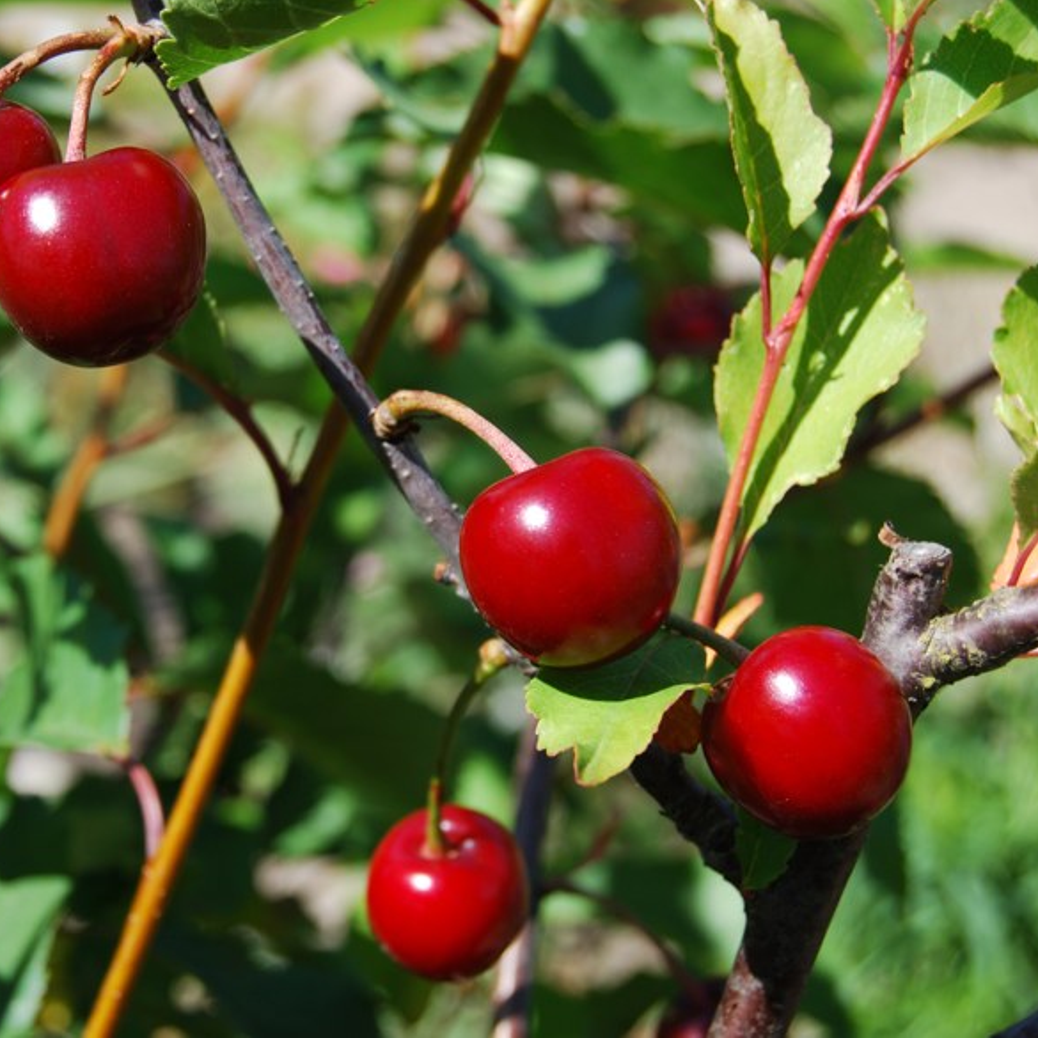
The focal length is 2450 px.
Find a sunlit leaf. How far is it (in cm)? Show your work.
Pixel: (817, 368)
Endpoints: (742, 534), (884, 226)
Size in pixels = sqrt((884 - 742)^2 + (534 - 226)^2) = 339 px
Actual size: about 3.2 cm
Distance = focal length * actual size / size in pixels = 2450 * 3.2 / 339 = 23.1 cm
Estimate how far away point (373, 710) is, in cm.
33.0
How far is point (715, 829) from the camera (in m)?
0.224
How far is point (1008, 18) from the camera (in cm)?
22.2
